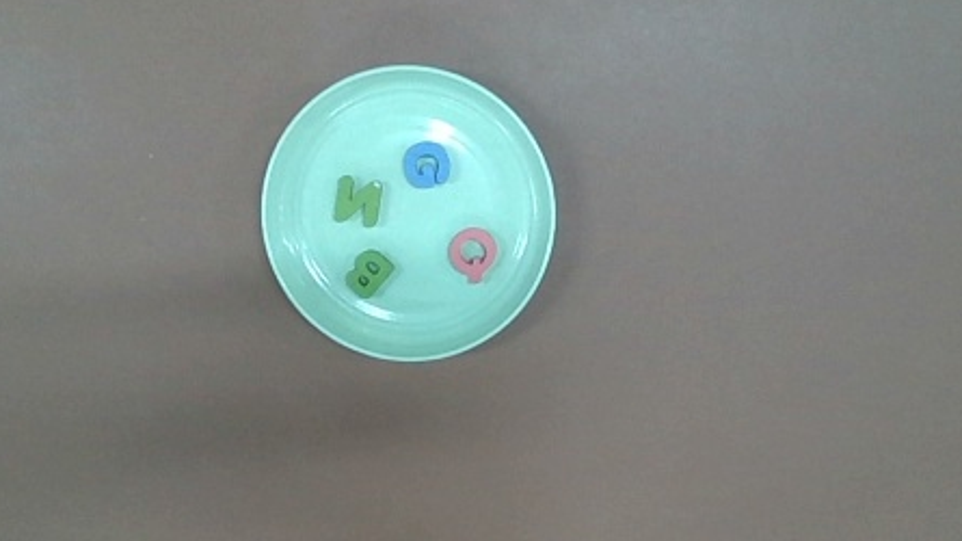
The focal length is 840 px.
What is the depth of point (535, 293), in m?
0.594
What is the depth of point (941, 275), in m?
0.577
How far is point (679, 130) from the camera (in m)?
0.566
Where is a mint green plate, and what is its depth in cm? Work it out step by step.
Location: (407, 195)
Edge pixels: (262, 214), (554, 214)
Apparent size = 554 − 262 = 292 px
Actual size ≈ 19.7 cm
Distance from the camera = focal length × actual size / apparent size = 840 × 19.7 / 292 = 56.7 cm
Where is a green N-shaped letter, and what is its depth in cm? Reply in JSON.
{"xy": [351, 198], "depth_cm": 58.3}
